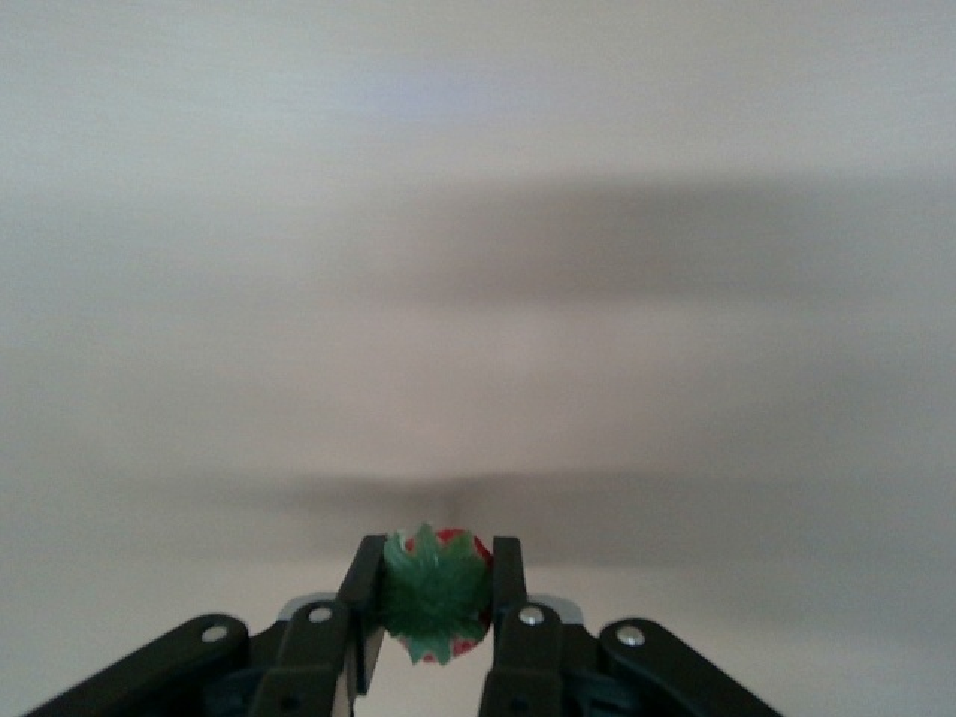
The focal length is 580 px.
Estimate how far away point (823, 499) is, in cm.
18.0
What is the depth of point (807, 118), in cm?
14.7
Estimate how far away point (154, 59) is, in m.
0.153
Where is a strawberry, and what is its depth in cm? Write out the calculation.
Position in the image: (436, 583)
Edge pixels: (432, 660), (439, 530)
Span in pixels = √((439 - 432)² + (660 - 530)²) = 130 px
True span ≈ 3.0 cm
Distance from the camera = focal length · true span / span in pixels = 580 · 3.0 / 130 = 13.4 cm
